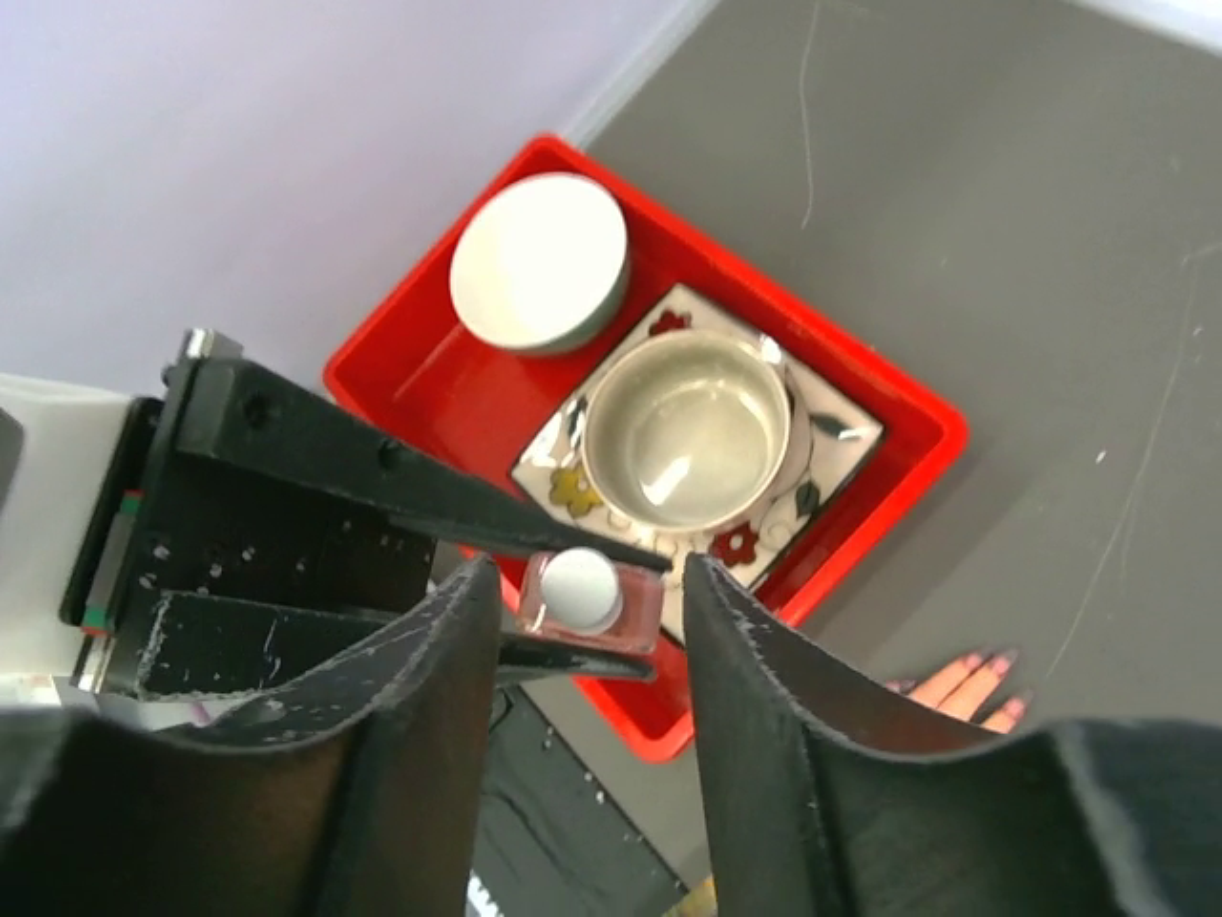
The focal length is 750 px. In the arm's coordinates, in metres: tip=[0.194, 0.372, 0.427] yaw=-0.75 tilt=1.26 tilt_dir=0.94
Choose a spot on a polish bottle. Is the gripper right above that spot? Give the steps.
Polish bottle: at (587, 600)
Where the gripper would land: (652, 604)
Error right in the image ~ -0.011 m
Error up in the image ~ -0.002 m
Image right, in the arm's axes = (cos(yaw), sin(yaw)) = (cos(-0.75), sin(-0.75)) = (0.732, -0.682)
Image up, in the arm's axes = (-sin(yaw), cos(yaw)) = (0.682, 0.732)
Move = error right * image right + error up * image up = -0.011 * (0.732, -0.682) + (-0.002) * (0.682, 0.732) = (-0.009, 0.006) m
Goal = tip + move = (0.194, 0.372) + (-0.009, 0.006) = (0.185, 0.378) m
Length of the move = sqrt((-0.009)**2 + 0.006**2) = 0.011 m
Lined up (within 0.02 m)? 0.011 < 0.02, so yes
